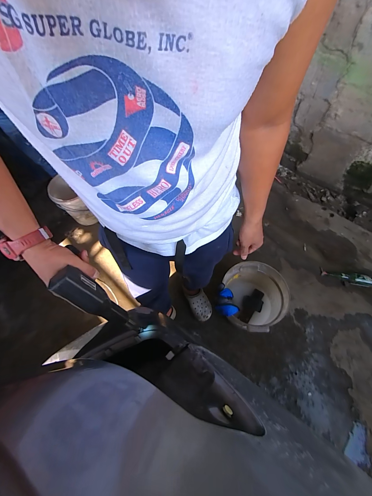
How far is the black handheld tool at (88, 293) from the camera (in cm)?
41.1
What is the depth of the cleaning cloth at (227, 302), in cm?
96.7
